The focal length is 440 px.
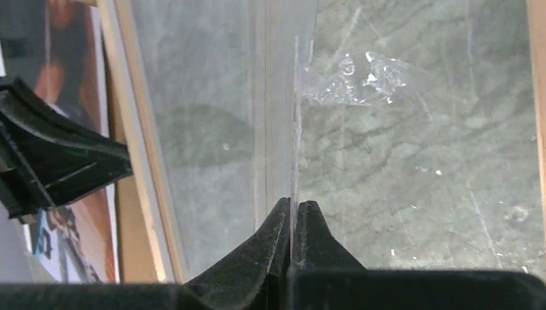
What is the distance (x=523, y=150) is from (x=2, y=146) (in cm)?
33.4

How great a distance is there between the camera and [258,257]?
0.09 m

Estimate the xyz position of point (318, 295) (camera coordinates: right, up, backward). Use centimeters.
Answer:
(0.3, -1.0, -3.3)

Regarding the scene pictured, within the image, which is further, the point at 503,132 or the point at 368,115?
the point at 368,115

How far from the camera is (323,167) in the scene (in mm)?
262

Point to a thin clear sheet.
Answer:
(294, 95)

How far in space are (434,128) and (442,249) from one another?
0.203 ft

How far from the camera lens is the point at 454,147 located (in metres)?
0.20

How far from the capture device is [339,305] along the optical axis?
32 mm

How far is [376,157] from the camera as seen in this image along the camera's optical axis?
0.767 feet

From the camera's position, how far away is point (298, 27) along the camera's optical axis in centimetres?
25.2

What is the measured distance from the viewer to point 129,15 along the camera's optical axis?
1.230 feet

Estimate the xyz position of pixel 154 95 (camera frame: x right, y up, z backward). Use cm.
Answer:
(-9.7, 4.9, -37.7)

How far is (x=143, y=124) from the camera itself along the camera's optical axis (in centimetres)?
39.3

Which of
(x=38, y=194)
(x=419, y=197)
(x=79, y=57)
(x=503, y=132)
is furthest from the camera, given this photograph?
(x=79, y=57)

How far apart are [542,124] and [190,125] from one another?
0.25m

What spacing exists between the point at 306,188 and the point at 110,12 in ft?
0.78

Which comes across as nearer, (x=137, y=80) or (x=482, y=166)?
(x=482, y=166)
